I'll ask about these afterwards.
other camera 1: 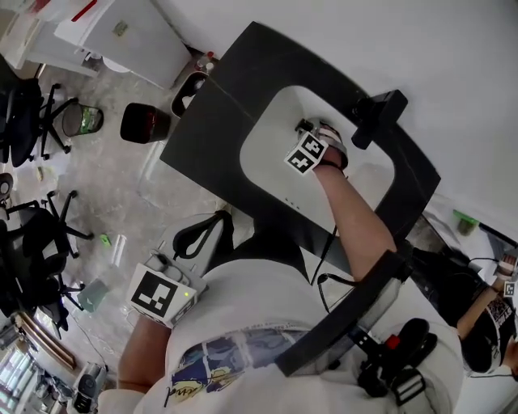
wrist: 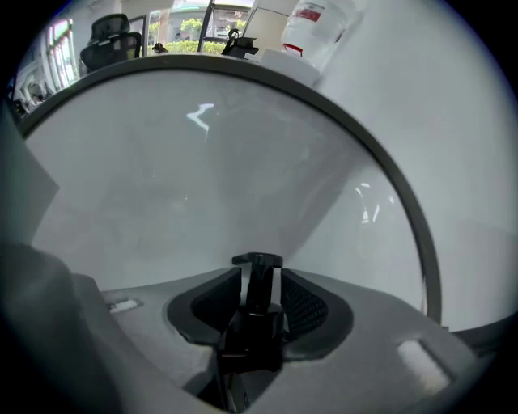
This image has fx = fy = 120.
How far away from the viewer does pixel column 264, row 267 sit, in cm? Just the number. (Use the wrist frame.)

9.1

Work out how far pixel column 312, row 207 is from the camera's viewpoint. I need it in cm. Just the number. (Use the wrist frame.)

10.5

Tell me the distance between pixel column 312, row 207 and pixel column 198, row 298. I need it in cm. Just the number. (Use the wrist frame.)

10.7

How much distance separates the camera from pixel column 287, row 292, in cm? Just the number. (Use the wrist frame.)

8.2

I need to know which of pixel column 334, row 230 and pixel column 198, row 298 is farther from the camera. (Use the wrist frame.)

pixel column 334, row 230

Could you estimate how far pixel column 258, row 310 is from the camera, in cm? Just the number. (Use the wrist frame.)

8.6

